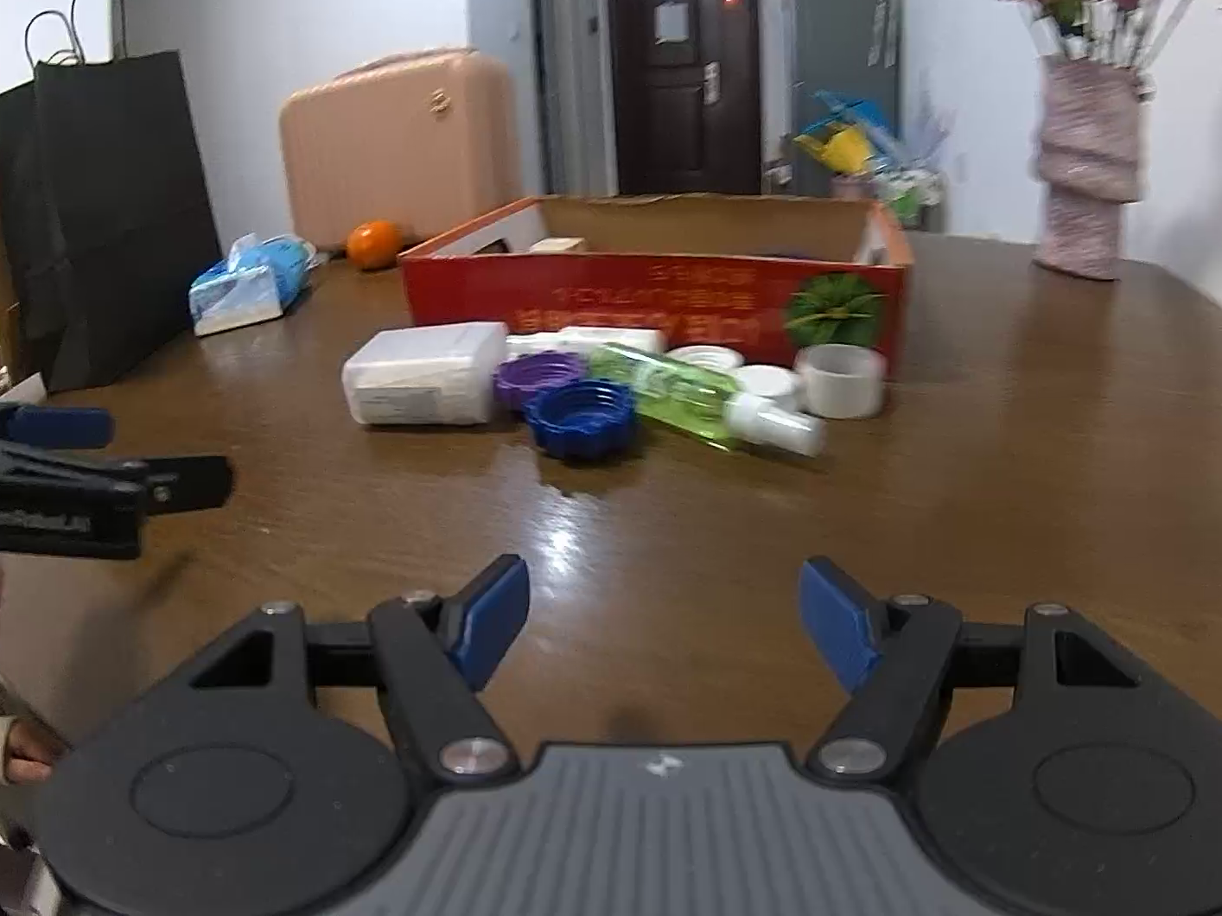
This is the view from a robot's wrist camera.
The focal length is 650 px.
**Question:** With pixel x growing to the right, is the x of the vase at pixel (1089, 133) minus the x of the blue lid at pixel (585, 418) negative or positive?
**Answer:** positive

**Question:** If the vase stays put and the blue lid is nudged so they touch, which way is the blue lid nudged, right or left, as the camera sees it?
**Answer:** right

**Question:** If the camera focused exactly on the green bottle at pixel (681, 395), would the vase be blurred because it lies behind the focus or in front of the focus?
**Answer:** behind the focus

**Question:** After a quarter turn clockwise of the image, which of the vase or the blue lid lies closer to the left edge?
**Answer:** the blue lid

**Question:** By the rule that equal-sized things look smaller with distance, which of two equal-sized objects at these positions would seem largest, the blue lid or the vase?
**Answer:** the blue lid

